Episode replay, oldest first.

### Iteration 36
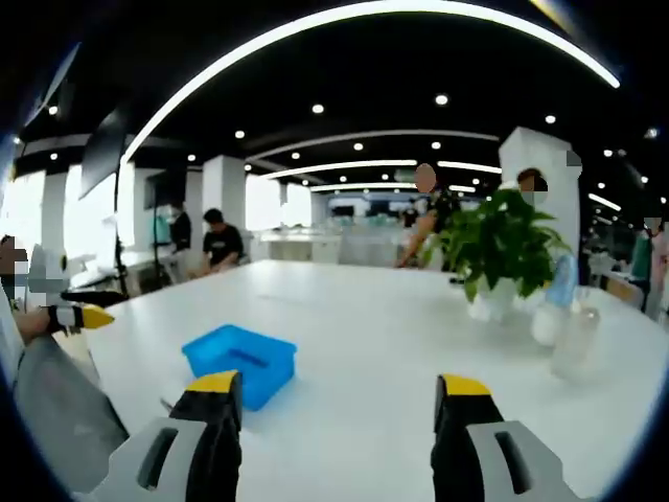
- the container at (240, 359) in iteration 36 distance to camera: 36 cm

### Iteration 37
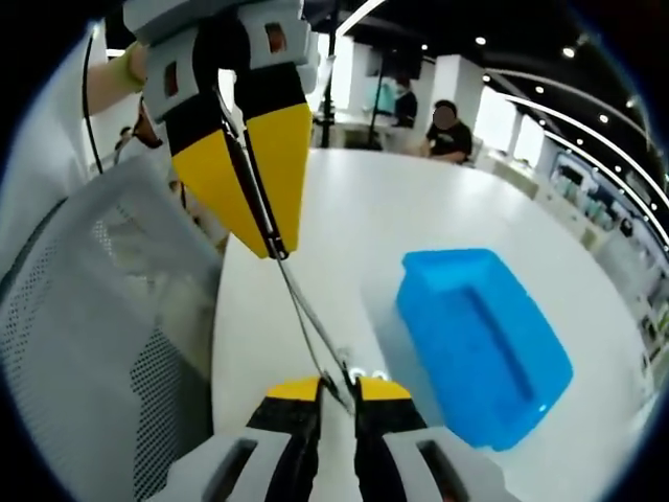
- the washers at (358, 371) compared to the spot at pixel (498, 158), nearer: the washers at (358, 371)
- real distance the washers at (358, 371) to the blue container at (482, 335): 13 cm

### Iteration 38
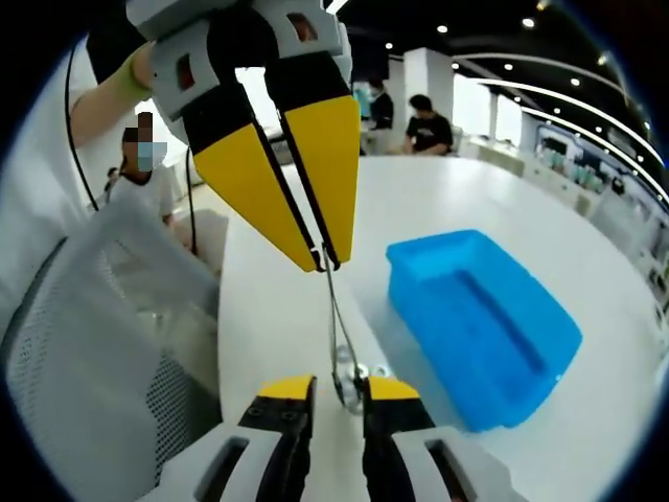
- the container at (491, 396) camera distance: 9 cm

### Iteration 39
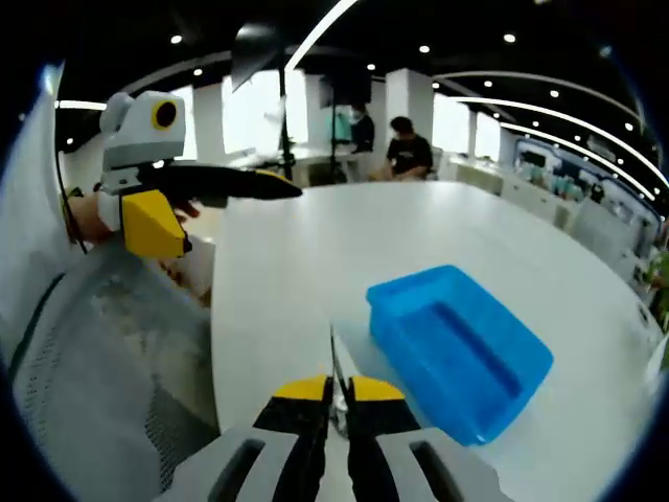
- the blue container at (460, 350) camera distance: 20 cm

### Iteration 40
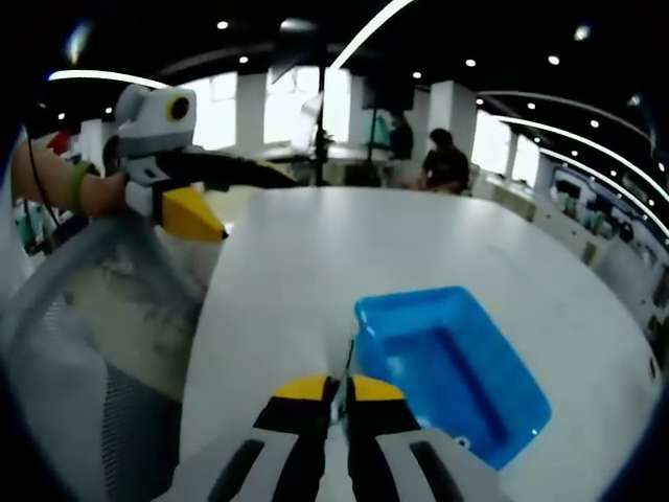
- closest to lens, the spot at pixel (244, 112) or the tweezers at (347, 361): the tweezers at (347, 361)

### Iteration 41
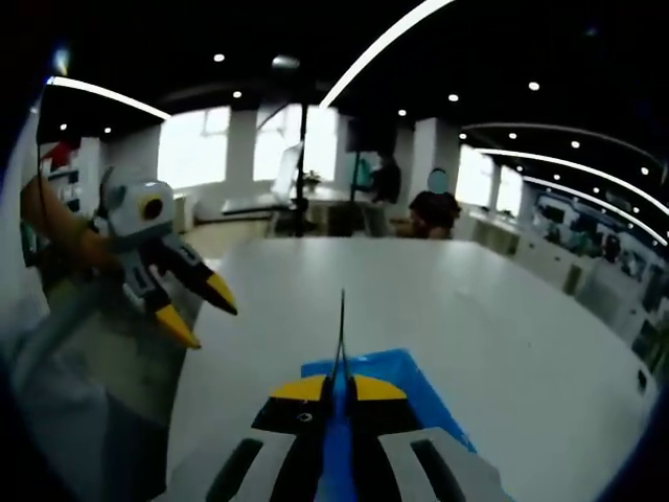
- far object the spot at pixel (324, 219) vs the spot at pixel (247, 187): the spot at pixel (247, 187)
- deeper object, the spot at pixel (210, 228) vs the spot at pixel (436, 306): the spot at pixel (210, 228)
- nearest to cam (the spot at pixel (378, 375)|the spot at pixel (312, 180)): the spot at pixel (378, 375)
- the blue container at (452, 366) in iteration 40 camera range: 18 cm
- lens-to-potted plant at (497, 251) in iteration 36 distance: 38 cm
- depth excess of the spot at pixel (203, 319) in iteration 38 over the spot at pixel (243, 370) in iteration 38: 5 cm
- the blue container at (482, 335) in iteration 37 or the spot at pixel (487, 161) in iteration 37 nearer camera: the blue container at (482, 335) in iteration 37
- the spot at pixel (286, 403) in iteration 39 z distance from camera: 7 cm
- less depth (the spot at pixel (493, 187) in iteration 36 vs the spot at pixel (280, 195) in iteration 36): the spot at pixel (493, 187) in iteration 36
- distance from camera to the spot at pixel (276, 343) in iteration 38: 18 cm
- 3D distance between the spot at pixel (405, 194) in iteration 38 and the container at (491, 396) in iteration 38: 42 cm
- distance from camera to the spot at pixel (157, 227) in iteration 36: 144 cm
